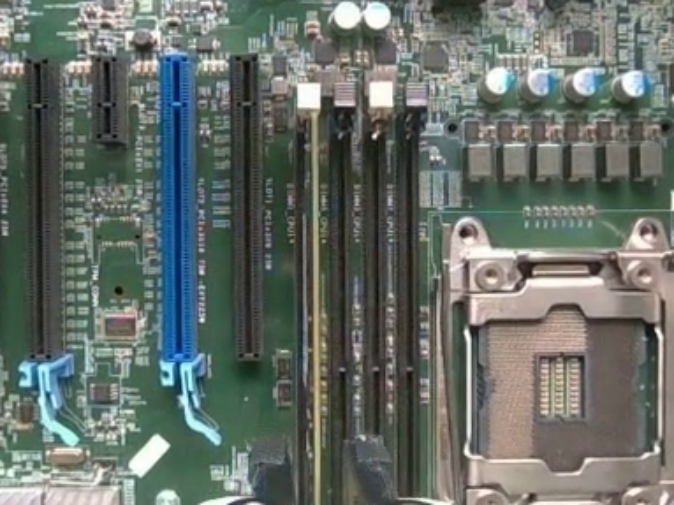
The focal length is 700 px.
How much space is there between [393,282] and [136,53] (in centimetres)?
10.5

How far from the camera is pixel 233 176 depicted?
0.206m

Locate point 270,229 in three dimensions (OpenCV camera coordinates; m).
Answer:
(-0.021, -0.007, 0.211)

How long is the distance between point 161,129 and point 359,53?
0.213 feet

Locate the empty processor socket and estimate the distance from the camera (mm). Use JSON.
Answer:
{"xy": [564, 391], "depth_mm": 221}

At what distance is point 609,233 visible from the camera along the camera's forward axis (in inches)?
8.68

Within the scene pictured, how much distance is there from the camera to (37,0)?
20.2cm

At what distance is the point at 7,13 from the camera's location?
0.202 metres

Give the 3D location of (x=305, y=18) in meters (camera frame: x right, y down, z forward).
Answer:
(-0.010, -0.072, 0.210)

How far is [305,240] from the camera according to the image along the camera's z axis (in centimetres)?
21.0

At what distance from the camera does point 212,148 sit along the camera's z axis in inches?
8.23

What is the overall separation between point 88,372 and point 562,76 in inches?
6.76

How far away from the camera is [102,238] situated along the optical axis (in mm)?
207

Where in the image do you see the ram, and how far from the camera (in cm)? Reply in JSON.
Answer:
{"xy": [317, 326], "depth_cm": 21.0}

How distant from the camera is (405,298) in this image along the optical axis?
0.700ft

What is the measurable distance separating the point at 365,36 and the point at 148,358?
0.119 metres
